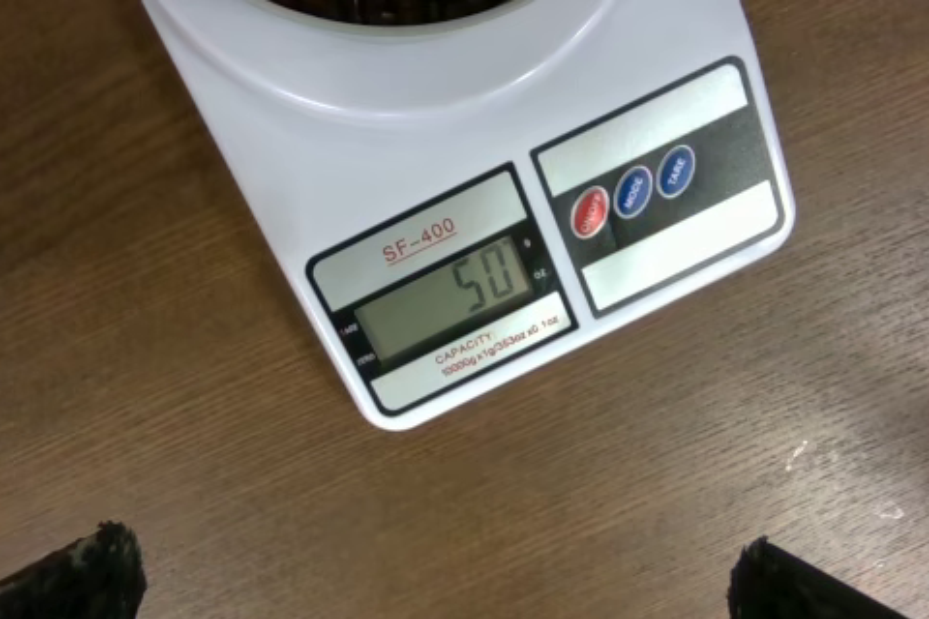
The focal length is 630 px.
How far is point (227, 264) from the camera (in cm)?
20.1
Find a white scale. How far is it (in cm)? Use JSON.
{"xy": [509, 167], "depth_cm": 18.1}
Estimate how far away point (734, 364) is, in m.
0.221
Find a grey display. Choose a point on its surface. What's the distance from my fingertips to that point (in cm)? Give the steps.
Where the fingertips would meet: at (441, 572), depth ~ 9.5 cm
Grey display: at (475, 287), depth ~ 19.0 cm
Ahead = object depth - fingertip depth = 19.0 - 9.5 = 9.5 cm
Right of the fingertips ~ 0.9 cm
Down from the fingertips ~ -5.3 cm
Straight-line distance = sqrt(ahead**2 + right**2 + down**2) = sqrt(9.5**2 + 0.9**2 + (-5.3)**2) = 10.9 cm
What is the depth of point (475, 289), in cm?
19.0
